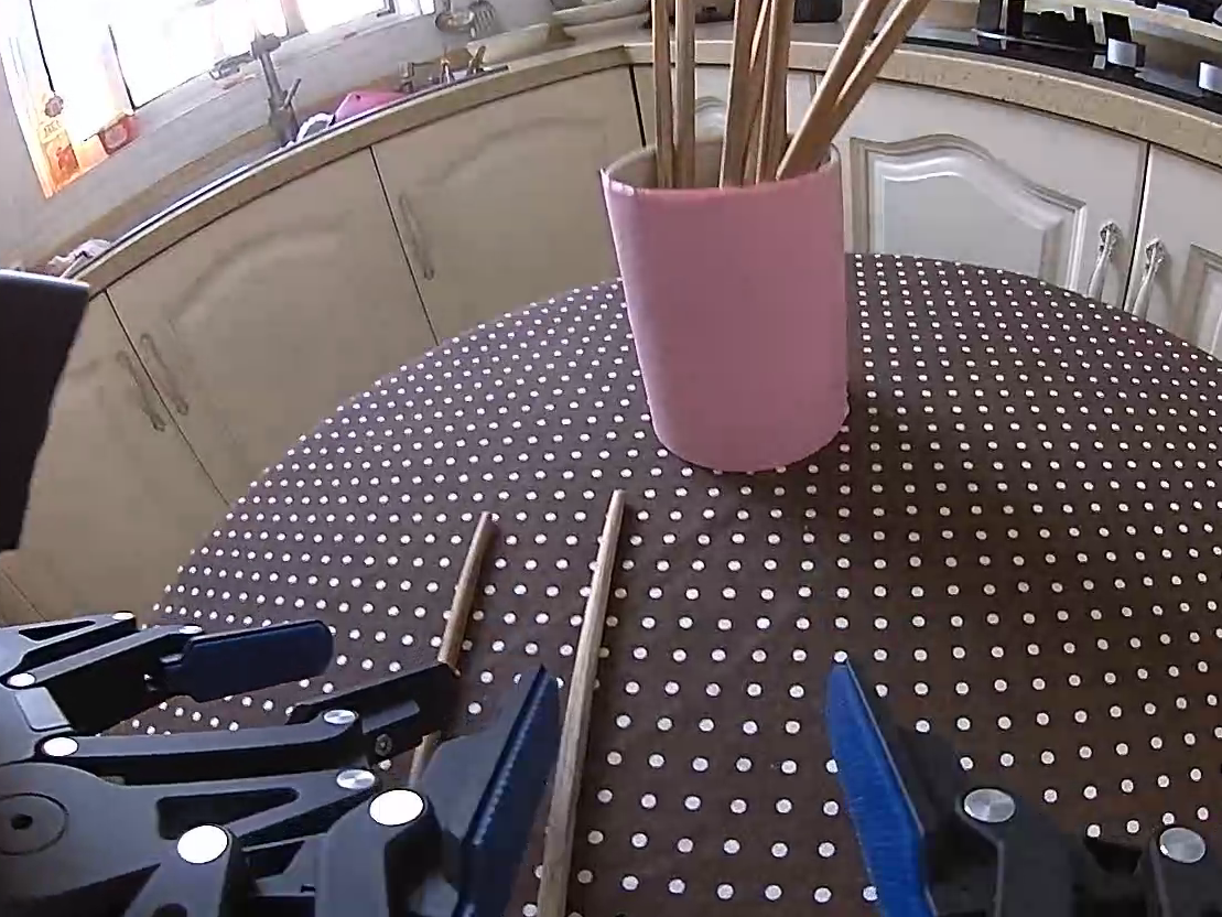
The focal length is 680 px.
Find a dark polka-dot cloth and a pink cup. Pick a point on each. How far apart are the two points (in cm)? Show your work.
Dark polka-dot cloth: at (1095, 564), depth ≈ 21.3 cm
Pink cup: at (734, 281), depth ≈ 21.9 cm
Difference across the image ≈ 16.4 cm
Depth difference = 21.9 - 21.3 = 0.6 cm
Straight-line distance = √(difference across the image² + depth difference²) = √(16.4² + 0.6²) = 16.4 cm
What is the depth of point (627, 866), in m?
0.166
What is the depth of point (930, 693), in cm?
19.1
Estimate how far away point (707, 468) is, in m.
0.275
